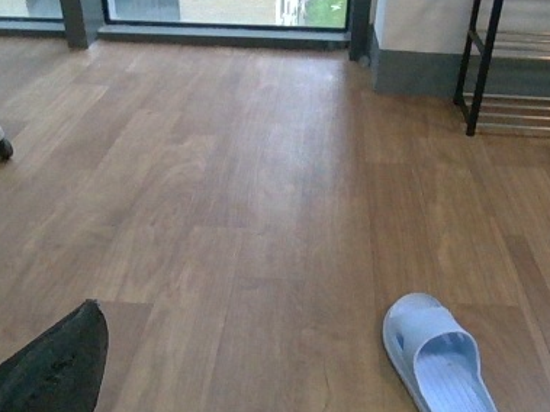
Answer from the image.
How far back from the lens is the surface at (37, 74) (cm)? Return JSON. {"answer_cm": 158.1}
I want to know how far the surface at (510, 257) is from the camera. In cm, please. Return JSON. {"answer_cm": 90.8}
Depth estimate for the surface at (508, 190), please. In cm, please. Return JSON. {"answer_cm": 107.1}
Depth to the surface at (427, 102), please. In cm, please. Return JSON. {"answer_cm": 141.3}
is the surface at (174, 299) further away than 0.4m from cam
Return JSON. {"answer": true}
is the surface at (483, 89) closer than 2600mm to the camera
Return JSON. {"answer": true}
